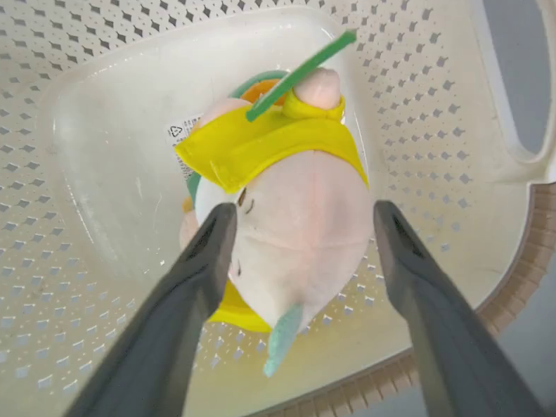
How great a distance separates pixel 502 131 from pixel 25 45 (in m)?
0.285

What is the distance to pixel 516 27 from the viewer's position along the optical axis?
269 millimetres

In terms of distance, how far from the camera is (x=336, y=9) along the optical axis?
24.4 cm

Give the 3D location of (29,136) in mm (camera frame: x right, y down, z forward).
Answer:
(-177, -52, 255)

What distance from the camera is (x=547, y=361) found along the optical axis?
0.305m

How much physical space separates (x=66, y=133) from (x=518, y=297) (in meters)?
0.313

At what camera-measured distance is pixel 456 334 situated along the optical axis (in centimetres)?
6.2

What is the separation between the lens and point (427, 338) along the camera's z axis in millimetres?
66

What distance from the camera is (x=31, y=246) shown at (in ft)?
0.784

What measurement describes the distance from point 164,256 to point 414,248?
0.245 meters

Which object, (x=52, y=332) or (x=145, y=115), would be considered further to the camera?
(x=145, y=115)

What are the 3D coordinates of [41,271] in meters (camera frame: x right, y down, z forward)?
(-0.155, 0.041, 0.240)

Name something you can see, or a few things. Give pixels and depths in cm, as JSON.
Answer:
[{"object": "plush", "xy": [295, 229], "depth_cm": 12.7}]

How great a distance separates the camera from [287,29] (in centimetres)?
26.8

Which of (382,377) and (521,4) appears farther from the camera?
(521,4)

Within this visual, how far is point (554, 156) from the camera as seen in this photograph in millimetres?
122

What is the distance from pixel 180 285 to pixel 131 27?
0.239 meters

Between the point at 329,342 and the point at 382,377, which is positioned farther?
the point at 329,342
